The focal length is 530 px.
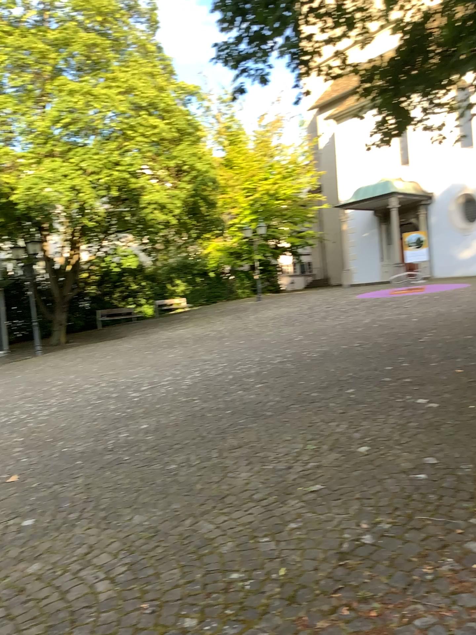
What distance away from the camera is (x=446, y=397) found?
16.1 feet

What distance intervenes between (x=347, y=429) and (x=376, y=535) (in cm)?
178

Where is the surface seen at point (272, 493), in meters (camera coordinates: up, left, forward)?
(-1.15, -0.22, 3.30)

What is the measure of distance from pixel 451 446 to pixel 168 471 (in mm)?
2046

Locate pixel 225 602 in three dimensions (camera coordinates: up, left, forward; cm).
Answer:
(-124, 5, 223)

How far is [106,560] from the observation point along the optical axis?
2.80 meters

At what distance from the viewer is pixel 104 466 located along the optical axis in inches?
169

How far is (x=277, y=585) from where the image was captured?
7.56ft

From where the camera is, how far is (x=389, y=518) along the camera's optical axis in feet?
9.01

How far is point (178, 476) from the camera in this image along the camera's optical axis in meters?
3.85

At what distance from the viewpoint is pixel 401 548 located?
2.45 metres

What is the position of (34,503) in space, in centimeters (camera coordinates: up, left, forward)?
(-137, 144, 375)

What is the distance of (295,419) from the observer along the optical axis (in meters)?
4.85

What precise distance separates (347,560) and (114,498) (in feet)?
5.95

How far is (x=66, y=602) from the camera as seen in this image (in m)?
2.46
